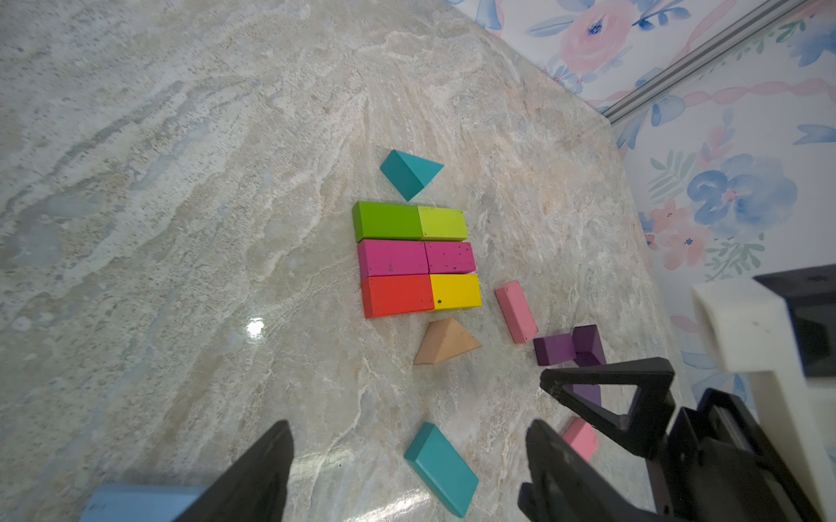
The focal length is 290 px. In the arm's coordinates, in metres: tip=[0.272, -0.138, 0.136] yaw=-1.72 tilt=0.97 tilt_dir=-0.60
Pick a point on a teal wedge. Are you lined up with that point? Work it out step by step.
Teal wedge: at (409, 173)
Spot straight below the gripper: (310, 407)
Gap right in the image: about 0.059 m
Gap up in the image: about 0.180 m
Image right, in the arm's axes = (cos(yaw), sin(yaw)) = (cos(-1.72), sin(-1.72)) = (-0.149, -0.989)
Image up, in the arm's axes = (-sin(yaw), cos(yaw)) = (0.989, -0.149)
Move = gap right * image right + gap up * image up = 0.059 * (-0.149, -0.989) + 0.180 * (0.989, -0.149) = (0.169, -0.085) m
New position = tip + move = (0.272, -0.138) + (0.169, -0.085) = (0.441, -0.223) m
Distance to move = sqrt(0.169^2 + (-0.085)^2) = 0.189 m
Lined up (within 0.02 m)? 0.189 >= 0.02, so no
